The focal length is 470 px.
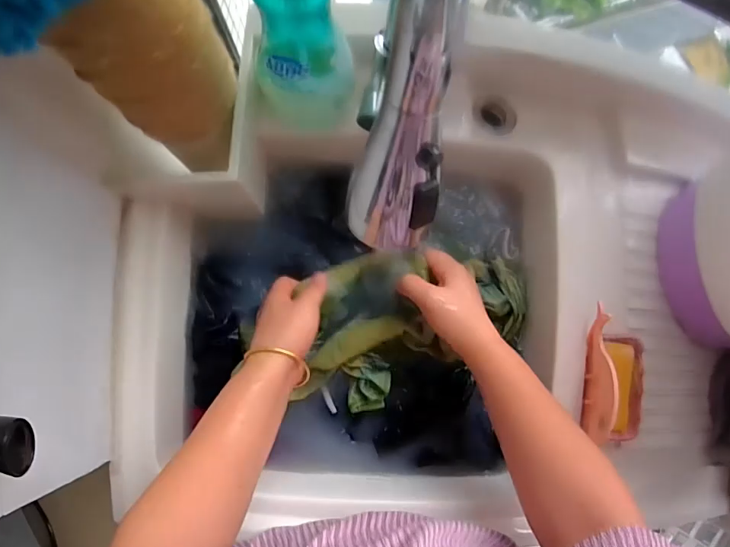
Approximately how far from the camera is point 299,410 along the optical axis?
0.567 meters

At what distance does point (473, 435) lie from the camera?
54.8 cm

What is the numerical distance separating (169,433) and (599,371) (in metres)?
0.515

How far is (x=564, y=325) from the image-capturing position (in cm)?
51.4

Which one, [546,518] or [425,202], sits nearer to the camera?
[425,202]

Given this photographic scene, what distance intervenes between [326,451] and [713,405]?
552 millimetres

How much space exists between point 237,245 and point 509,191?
0.361 meters

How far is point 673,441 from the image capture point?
504mm

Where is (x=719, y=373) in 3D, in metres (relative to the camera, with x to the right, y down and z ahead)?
(0.502, 0.117, 0.504)

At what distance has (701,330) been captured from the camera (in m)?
0.477

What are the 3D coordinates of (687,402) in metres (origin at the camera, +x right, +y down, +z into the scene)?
(0.454, 0.158, 0.518)

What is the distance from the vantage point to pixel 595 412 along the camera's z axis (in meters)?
0.476

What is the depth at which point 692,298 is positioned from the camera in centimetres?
48.5

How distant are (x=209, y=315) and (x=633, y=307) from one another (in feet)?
1.775

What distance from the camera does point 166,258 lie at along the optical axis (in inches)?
19.97

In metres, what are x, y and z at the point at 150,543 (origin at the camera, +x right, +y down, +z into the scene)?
(-0.169, 0.215, 0.300)

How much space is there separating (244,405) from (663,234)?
54.8cm

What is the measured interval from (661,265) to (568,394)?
220 millimetres

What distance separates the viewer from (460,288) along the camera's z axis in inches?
18.91
